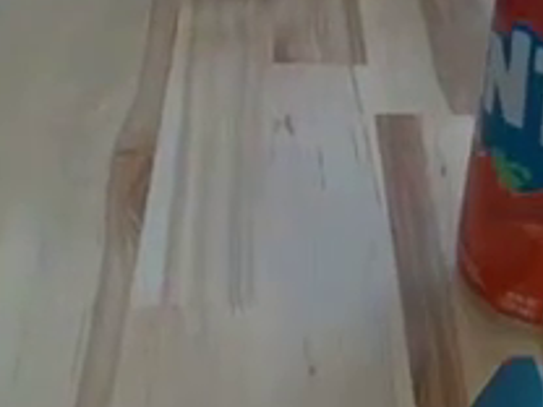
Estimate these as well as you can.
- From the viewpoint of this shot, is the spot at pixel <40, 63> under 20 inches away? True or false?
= true
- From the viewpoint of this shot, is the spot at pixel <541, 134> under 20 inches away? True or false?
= true
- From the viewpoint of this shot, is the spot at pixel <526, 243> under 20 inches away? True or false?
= true
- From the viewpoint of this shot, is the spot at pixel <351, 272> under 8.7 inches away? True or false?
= false
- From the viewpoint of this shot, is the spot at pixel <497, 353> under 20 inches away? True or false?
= true
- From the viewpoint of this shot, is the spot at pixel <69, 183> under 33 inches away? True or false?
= true
